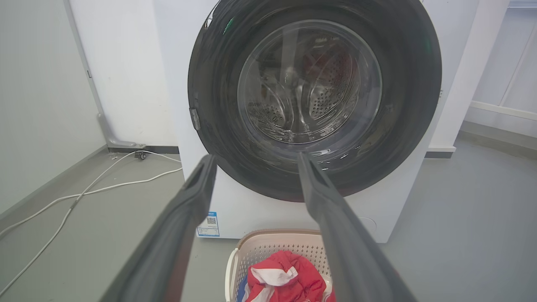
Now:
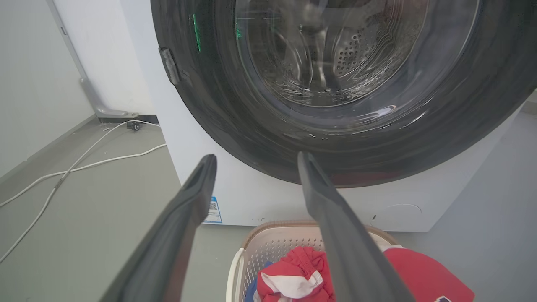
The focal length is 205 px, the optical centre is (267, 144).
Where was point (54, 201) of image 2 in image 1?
[70, 219]
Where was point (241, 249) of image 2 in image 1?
[236, 249]
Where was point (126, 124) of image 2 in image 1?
[135, 153]
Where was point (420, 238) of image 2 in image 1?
[382, 249]
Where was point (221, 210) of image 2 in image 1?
[219, 224]
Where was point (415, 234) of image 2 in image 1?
[378, 246]
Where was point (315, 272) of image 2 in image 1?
[292, 267]
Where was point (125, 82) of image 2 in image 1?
[137, 117]
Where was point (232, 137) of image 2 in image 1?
[232, 164]
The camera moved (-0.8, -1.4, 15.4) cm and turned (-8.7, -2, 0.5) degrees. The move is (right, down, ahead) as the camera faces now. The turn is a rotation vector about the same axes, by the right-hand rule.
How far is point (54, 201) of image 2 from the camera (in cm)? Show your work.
Match in image 1: (70, 219)
Lens distortion: too large to triangulate
Depth ≈ 65.1 cm
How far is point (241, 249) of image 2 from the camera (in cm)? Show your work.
Match in image 1: (236, 249)
Lens distortion: small
Without the rotation = (236, 249) rotated by (8.7, 2, -0.5) degrees = (246, 212)
Shift in y = 212 - 249 = -37 px
Pixels from centre = 212 - 144 = 68 px
Depth = (focal length · move down - pixels from centre · move ahead) / shift = (205 · (-1.4) - 68 · 15.4) / (-37) = (-287 - 1047.2) / (-37) = -1334.2 / (-37) = 36.1 cm
